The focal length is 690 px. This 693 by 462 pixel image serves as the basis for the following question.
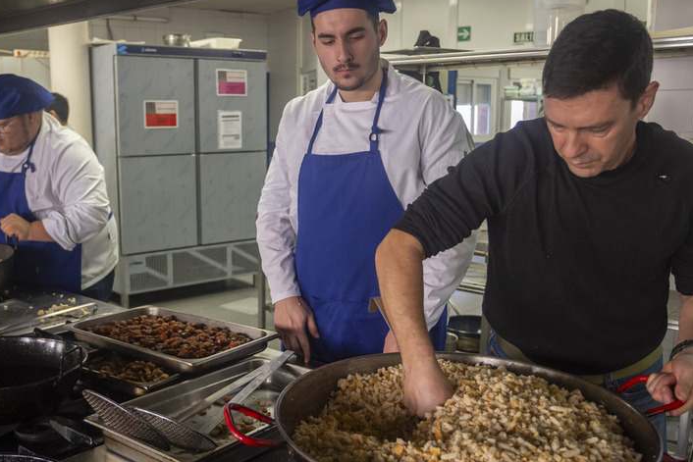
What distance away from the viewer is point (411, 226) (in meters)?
1.53

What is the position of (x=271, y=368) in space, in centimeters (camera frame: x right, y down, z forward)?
(-17, 32, 158)

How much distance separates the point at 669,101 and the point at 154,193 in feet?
13.7

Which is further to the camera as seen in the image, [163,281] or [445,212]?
[163,281]

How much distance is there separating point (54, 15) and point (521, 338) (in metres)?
1.86

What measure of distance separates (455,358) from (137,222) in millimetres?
5183

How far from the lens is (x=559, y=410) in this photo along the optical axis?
3.76 feet

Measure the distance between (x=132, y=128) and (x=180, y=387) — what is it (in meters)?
4.78

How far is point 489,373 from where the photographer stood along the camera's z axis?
4.29 ft

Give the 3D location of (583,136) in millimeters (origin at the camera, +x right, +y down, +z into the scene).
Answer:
(456, -181, 1388)

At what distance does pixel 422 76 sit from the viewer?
14.5ft

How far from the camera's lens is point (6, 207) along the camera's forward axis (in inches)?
113

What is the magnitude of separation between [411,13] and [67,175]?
235 inches

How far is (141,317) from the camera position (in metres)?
2.20

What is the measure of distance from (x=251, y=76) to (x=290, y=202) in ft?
15.3

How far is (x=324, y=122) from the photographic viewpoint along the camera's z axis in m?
2.30

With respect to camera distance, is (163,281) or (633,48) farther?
(163,281)

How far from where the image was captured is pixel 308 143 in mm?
2293

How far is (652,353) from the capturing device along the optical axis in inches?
70.4

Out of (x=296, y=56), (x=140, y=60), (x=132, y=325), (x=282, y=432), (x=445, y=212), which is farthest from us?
(x=296, y=56)

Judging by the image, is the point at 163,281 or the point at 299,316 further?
the point at 163,281

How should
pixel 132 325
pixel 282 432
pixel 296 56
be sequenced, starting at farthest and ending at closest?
1. pixel 296 56
2. pixel 132 325
3. pixel 282 432

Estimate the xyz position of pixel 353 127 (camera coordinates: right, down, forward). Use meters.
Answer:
(0.02, -0.33, 2.25)
